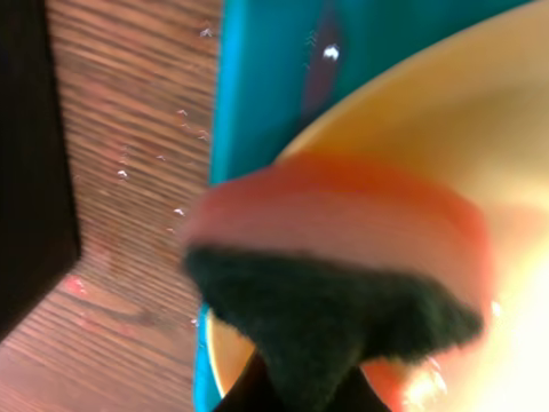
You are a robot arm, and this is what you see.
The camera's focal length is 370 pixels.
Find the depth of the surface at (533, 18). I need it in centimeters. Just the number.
6.4
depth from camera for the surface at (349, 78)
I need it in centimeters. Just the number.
8.1
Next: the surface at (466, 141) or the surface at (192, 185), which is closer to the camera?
surface at (466, 141)
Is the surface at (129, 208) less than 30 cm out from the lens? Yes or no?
yes
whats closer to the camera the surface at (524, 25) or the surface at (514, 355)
surface at (524, 25)
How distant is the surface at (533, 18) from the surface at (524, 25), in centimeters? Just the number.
0.2
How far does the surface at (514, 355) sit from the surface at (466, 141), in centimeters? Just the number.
6.3
